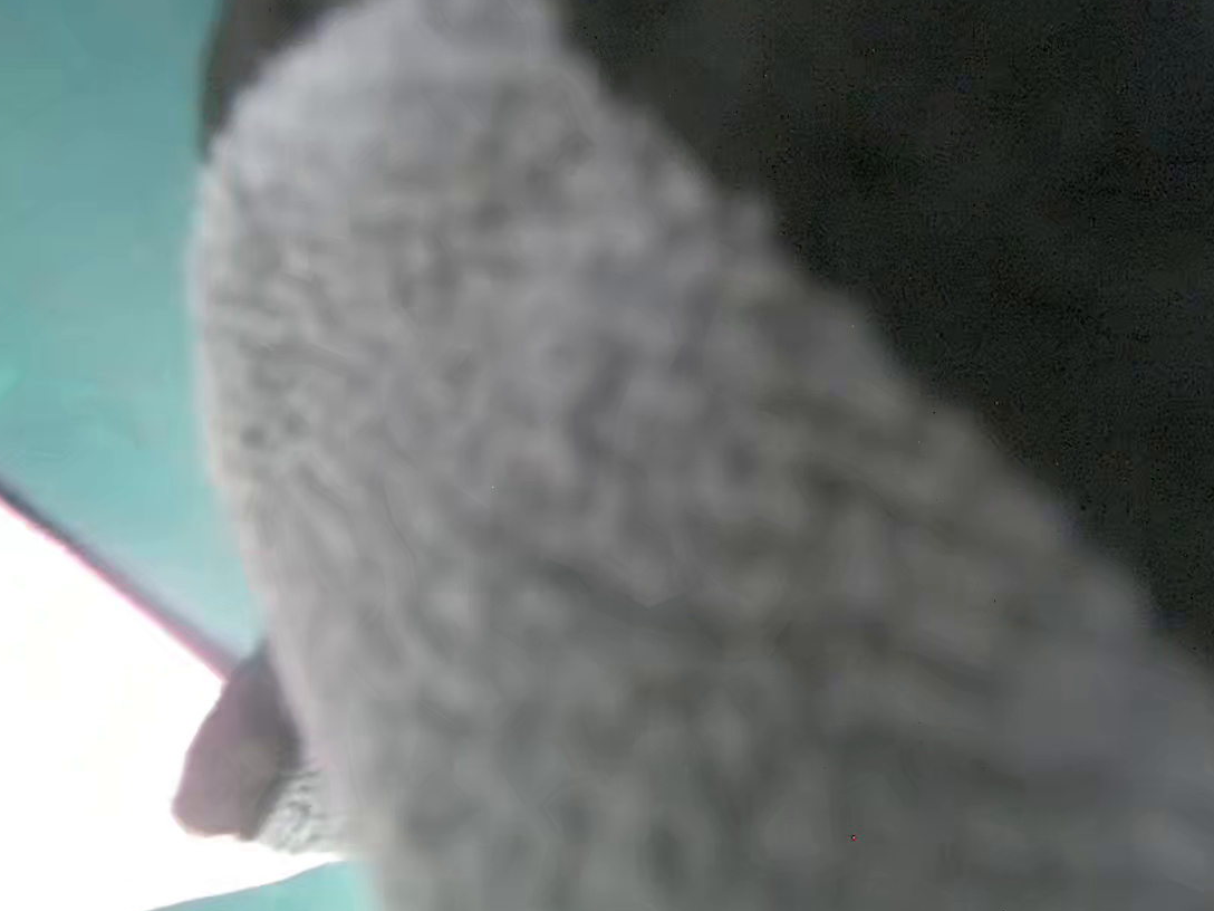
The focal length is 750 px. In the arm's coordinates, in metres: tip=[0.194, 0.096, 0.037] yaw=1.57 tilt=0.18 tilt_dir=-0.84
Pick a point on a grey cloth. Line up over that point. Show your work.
Grey cloth: pixel (770, 744)
Going straight down, the gripper lands at: (693, 577)
Gap right in the picture ≈ 0.006 m
Gap up in the picture ≈ 0.053 m, after correcting for the viewing angle (in raw pixels, the point is below the landing spot)
Picture right, in the arm's axes = (cos(yaw), sin(yaw)) = (cos(1.57), sin(1.57)) = (0.001, 1.000)
Picture up, in the arm's axes = (-sin(yaw), cos(yaw)) = (-1.000, 0.001)
Move = gap right × picture right + gap up × picture up = 0.006 × (0.001, 1.000) + 0.053 × (-1.000, 0.001) = (-0.053, 0.006) m
Goal = tip + move = (0.194, 0.096) + (-0.053, 0.006) = (0.141, 0.102) m
Length of the move = √((-0.053)² + 0.006²) = 0.053 m
Already lined up (within 0.02 m)? 0.053 ≥ 0.02, so no
